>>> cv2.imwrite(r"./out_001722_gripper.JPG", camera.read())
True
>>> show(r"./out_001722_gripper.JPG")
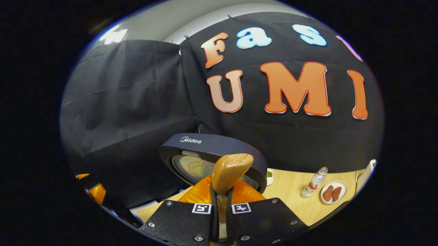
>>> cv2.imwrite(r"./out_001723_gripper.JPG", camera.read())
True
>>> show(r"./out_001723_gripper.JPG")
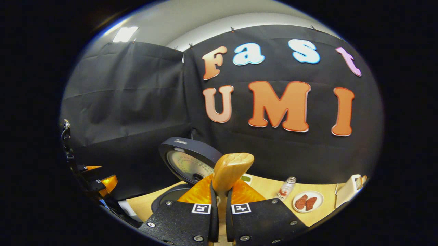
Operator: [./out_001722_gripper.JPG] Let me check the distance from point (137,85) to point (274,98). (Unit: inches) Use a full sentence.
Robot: Between point (137,85) and point (274,98), the distance is 38.6 in.
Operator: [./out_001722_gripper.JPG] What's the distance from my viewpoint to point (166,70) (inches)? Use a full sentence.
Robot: The depth of point (166,70) is 30.3 in.
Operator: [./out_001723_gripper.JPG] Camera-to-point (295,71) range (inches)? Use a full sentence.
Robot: Along the camera's viewing axis, point (295,71) is 17.0 in out.
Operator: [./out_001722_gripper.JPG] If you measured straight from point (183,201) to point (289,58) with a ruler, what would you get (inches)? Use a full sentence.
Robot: From point (183,201) to point (289,58) it is 26.3 in.
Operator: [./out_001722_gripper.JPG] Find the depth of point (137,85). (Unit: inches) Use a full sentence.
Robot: The depth of point (137,85) is 25.0 in.
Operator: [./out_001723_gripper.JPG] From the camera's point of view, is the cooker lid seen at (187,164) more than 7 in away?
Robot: Yep
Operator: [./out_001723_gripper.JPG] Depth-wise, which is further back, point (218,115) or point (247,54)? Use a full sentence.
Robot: Comparing point (218,115) with point (247,54), the object at greater depth is point (218,115).
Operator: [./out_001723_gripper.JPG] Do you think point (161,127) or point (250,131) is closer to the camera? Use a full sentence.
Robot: Depth-wise, of point (161,127) and point (250,131), the nearer is point (250,131).
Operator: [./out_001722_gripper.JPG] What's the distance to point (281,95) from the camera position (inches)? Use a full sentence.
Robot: The distance from the camera to point (281,95) is 18.5 in.
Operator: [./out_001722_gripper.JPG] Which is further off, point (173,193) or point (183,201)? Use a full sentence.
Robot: Comparing point (183,201) and point (173,193), the more distant object is point (173,193).
